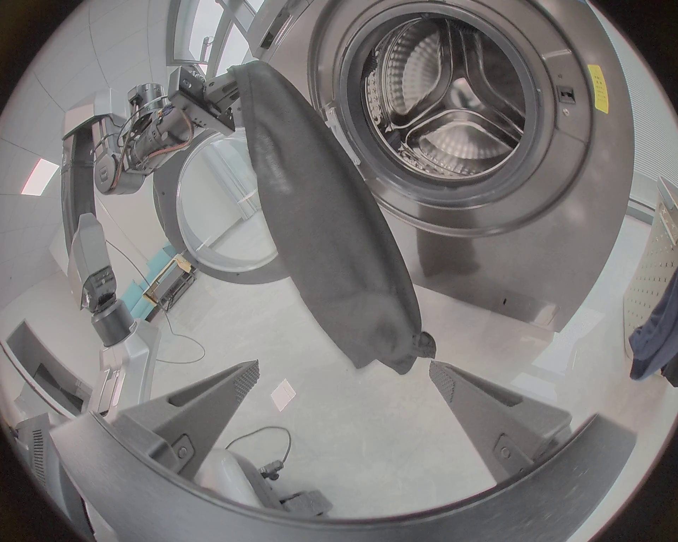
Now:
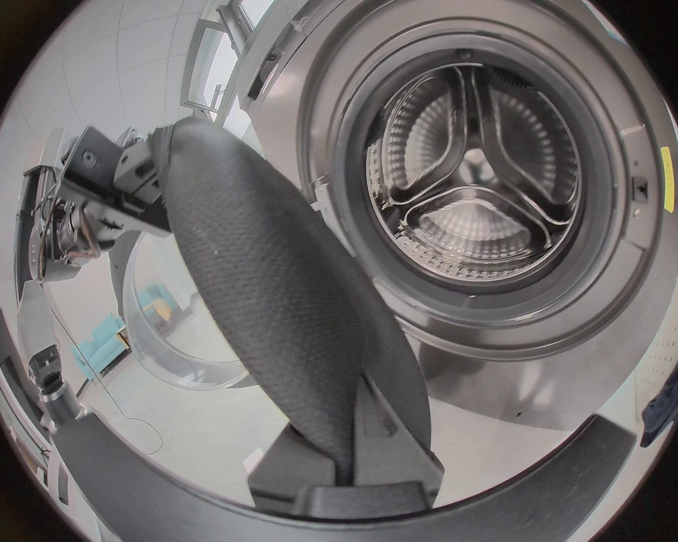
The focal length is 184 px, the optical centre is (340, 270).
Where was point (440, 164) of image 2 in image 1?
[432, 92]
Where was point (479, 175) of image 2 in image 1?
[468, 102]
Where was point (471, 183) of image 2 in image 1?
[460, 107]
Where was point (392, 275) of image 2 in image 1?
[388, 173]
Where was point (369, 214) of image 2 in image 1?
[371, 131]
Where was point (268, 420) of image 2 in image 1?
[296, 323]
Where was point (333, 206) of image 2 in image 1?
[341, 125]
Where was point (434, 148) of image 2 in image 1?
[430, 78]
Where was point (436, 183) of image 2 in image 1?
[430, 108]
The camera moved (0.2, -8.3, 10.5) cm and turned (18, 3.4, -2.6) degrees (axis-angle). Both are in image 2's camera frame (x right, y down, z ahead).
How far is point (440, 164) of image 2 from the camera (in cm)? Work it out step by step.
Same point in image 1: (432, 92)
Lens distortion: too large to triangulate
Depth ~ 35.7 cm
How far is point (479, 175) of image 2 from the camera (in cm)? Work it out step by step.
Same point in image 1: (468, 102)
Lens distortion: too large to triangulate
Depth ~ 31.1 cm
